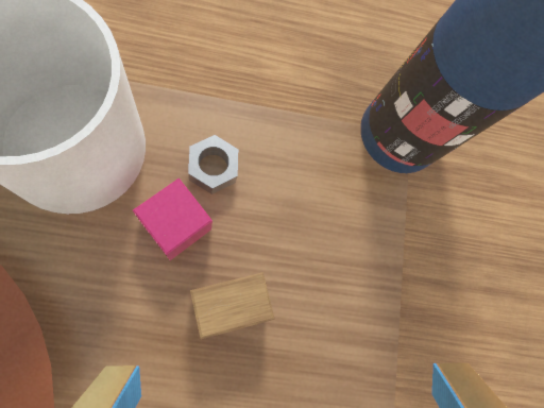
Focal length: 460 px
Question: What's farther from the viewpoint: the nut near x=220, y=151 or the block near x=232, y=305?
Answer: The nut is more distant.

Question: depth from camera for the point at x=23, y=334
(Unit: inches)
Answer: 7.9 inches or so.

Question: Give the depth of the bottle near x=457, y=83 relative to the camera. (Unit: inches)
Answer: The bottle near x=457, y=83 sits about 7.1 inches away.

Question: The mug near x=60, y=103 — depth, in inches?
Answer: Looks like 9.7 inches.

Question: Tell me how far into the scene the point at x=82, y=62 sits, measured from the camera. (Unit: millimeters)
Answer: About 225 millimeters from the camera.

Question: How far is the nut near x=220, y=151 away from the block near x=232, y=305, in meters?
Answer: Roughly 0.085 meters.

